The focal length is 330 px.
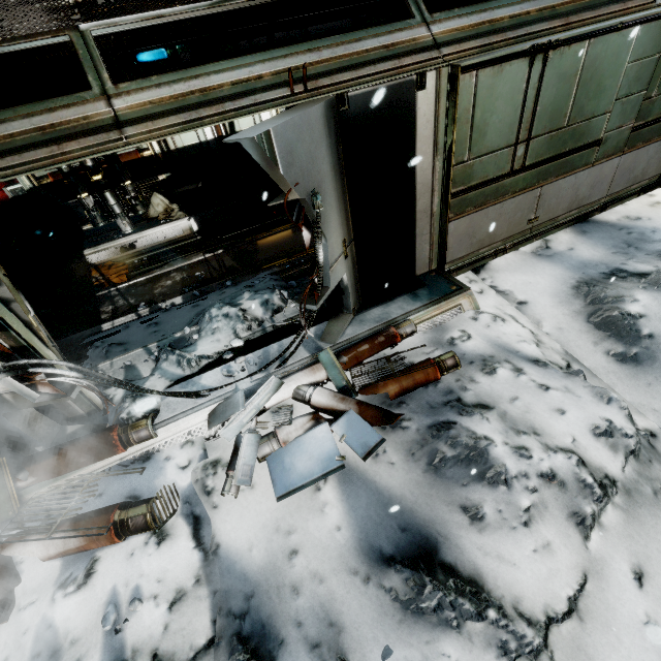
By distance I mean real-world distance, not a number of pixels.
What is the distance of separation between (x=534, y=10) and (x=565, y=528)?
5937 millimetres

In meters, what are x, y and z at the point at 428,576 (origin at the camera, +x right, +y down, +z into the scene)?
(0.77, 1.95, 2.61)

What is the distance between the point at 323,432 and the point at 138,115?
3.65 metres

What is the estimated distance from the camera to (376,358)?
4.63m

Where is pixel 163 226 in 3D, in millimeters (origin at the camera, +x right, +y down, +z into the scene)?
(-4688, -2917, 9289)

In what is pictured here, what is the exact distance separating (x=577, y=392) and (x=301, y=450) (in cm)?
298

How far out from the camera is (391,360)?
4547mm

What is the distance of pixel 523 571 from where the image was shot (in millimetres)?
2613

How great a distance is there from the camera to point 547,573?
261 cm

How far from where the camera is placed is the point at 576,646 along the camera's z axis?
2449 millimetres

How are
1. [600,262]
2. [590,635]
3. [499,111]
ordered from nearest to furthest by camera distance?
[590,635], [499,111], [600,262]

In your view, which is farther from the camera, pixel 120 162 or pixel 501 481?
pixel 120 162

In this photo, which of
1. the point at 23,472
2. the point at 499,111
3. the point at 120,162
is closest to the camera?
the point at 23,472

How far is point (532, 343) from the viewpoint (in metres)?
4.36

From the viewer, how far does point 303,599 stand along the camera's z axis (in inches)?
112

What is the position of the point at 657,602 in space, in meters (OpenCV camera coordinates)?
(2.59, 2.16, 2.62)

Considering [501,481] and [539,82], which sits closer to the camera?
[501,481]

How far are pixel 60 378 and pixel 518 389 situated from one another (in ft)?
16.0

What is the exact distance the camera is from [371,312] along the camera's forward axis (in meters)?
4.97

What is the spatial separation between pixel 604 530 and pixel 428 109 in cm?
467

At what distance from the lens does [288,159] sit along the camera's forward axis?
2881mm

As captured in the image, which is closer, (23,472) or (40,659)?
(40,659)

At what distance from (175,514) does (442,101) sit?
18.3ft
